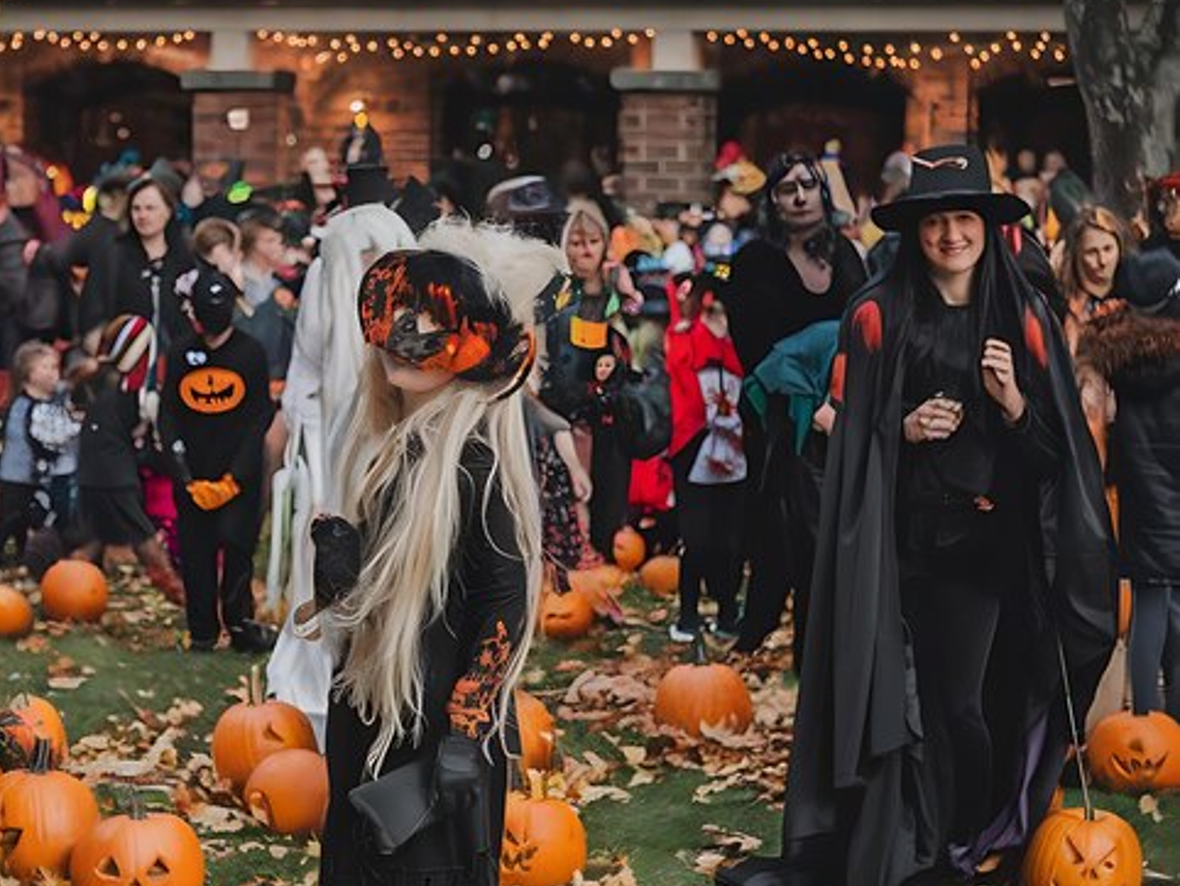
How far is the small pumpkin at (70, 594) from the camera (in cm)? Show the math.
Opposite edges: (40, 590), (108, 590)
Real size: about 32.2 cm
Size in the image = 108 - 40 = 68 px
Focal length: about 2630 px
Distance from the camera = focal length * real size / size in the image = 2630 * 32.2 / 68 = 1245.4 cm
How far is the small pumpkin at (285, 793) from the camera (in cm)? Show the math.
Opposite edges: (286, 749), (286, 836)
Real size: about 27.1 cm
Size in the image = 836 - 749 = 87 px
Distance from the camera = focal length * real size / size in the image = 2630 * 27.1 / 87 = 819.2 cm
